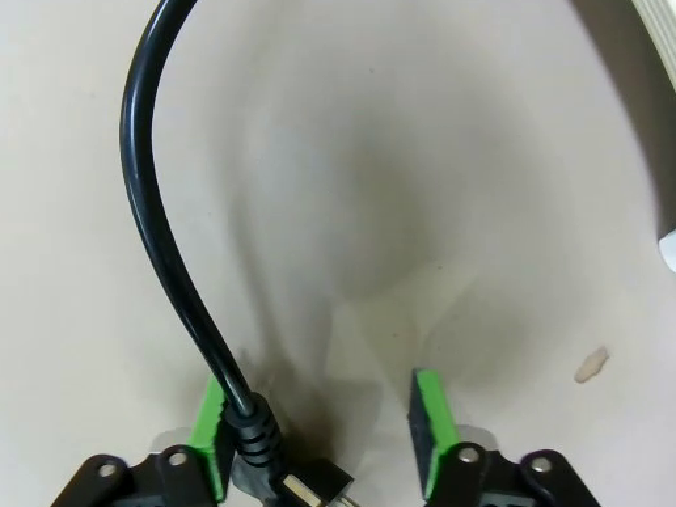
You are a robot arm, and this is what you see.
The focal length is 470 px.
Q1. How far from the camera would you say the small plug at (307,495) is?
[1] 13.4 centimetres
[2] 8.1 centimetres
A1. 1

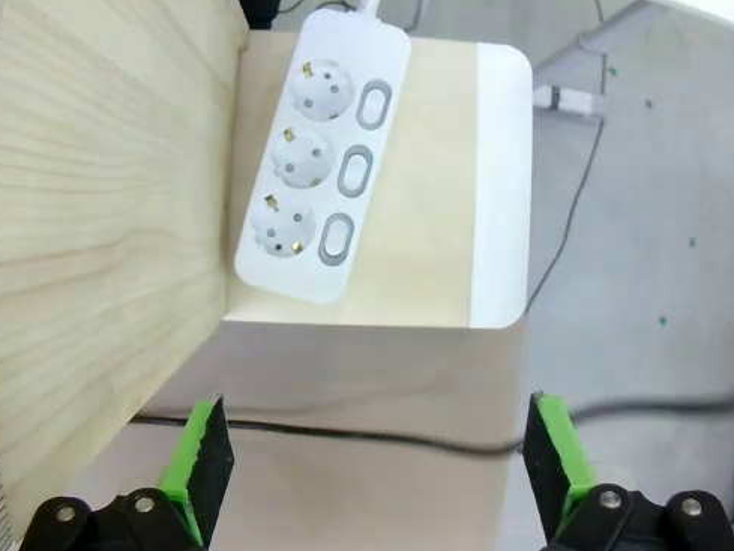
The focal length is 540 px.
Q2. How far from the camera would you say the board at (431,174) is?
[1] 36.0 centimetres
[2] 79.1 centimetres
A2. 1

